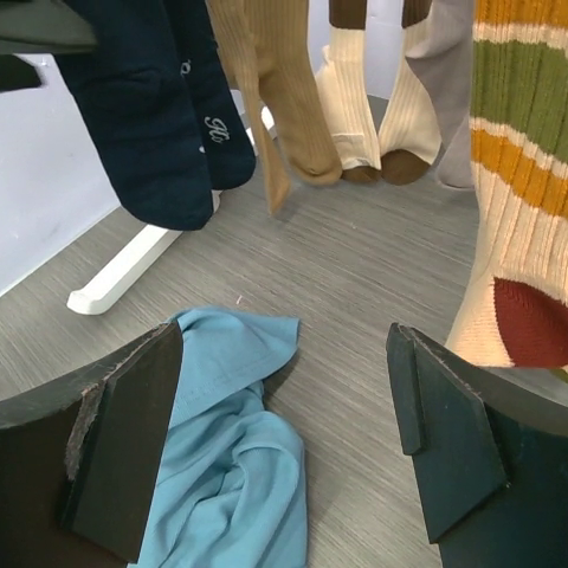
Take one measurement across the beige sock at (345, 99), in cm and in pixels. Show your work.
Actual size ≈ 15.9 cm
Edges: (337, 29), (356, 181)
Apparent size = √((356 - 337)² + (181 - 29)²) = 153 px
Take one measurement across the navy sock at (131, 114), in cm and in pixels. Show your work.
Actual size ≈ 7.4 cm
Edges: (87, 127), (190, 98)
Apparent size = √((190 - 87)² + (127 - 98)²) = 107 px
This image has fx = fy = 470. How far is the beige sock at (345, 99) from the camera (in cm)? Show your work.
Depth = focal length · actual size / apparent size = 470 · 15.9 / 153 = 48.8 cm
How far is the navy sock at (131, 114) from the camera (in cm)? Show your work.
Depth = focal length · actual size / apparent size = 470 · 7.4 / 107 = 32.5 cm
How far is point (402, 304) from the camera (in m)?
0.423
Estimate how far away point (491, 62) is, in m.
0.174
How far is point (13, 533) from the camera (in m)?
0.067
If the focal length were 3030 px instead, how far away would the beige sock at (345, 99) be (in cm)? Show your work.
Depth = focal length · actual size / apparent size = 3030 · 15.9 / 153 = 314.9 cm
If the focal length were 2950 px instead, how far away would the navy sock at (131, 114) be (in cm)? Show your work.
Depth = focal length · actual size / apparent size = 2950 · 7.4 / 107 = 204.0 cm
